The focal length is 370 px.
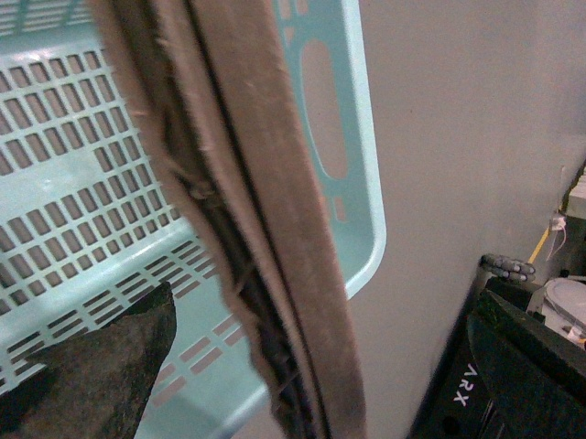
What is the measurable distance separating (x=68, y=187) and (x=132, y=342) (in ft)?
0.86

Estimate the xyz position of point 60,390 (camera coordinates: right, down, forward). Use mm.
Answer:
(-42, 30, 65)

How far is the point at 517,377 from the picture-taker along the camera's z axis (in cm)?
8.0

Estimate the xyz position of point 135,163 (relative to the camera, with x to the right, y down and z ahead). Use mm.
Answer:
(-139, -54, 321)

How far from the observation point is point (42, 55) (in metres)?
0.26

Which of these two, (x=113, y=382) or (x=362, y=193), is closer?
(x=113, y=382)

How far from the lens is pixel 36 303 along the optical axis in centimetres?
28.9

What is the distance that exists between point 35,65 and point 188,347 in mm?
236

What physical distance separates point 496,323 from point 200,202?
0.08 m

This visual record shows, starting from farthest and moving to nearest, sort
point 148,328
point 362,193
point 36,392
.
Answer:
point 362,193
point 148,328
point 36,392

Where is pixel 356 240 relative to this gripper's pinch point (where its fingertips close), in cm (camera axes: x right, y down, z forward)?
(4.3, -0.8, 19.4)

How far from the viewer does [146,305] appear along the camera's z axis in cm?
8.8

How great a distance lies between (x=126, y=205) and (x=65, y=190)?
4.9cm

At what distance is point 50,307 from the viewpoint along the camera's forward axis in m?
0.29

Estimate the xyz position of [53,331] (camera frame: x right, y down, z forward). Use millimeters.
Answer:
(-190, 86, 288)

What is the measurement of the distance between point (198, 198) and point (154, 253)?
0.28 meters

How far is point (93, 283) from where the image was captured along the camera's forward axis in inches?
12.36

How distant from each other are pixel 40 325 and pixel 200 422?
6.39 inches

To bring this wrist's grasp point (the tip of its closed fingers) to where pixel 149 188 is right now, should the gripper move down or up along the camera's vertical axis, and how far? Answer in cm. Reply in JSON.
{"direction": "up", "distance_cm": 5.4}

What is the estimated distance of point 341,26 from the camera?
0.22 m

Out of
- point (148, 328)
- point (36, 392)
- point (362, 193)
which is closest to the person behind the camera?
point (36, 392)

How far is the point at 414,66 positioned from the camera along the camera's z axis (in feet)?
1.68

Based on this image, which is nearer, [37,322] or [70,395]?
[70,395]

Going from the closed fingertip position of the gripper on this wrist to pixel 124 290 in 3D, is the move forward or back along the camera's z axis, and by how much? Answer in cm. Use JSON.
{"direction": "forward", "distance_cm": 21.7}

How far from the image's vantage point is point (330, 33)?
22.7 cm

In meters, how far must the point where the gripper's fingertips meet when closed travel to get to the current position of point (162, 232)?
0.28
